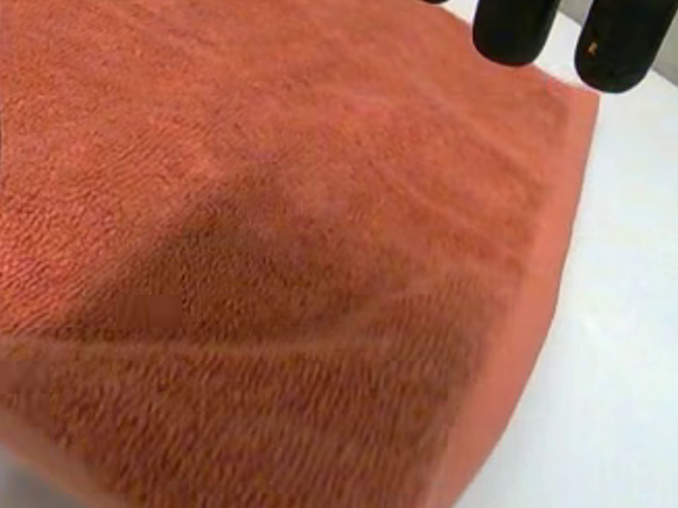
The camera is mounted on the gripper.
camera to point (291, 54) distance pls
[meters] 0.417 m
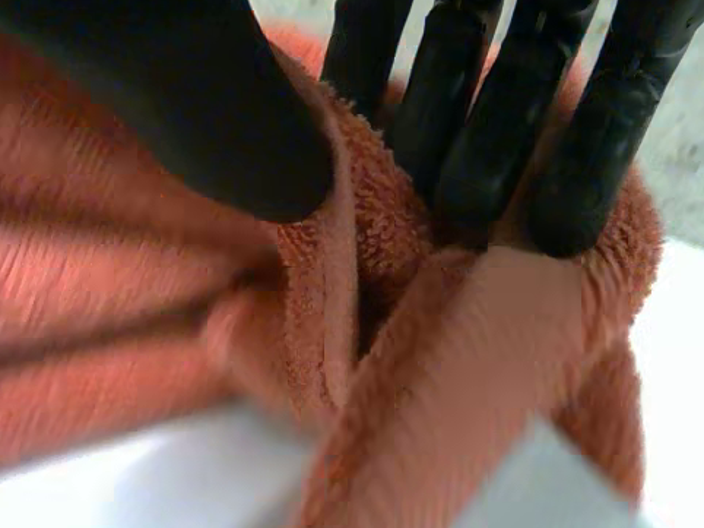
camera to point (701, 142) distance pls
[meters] 0.466 m
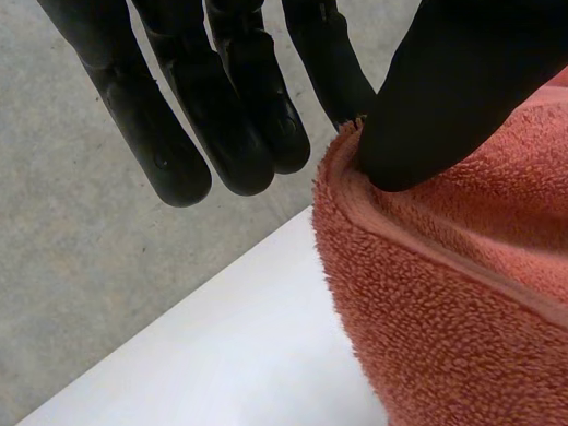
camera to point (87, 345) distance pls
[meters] 0.649 m
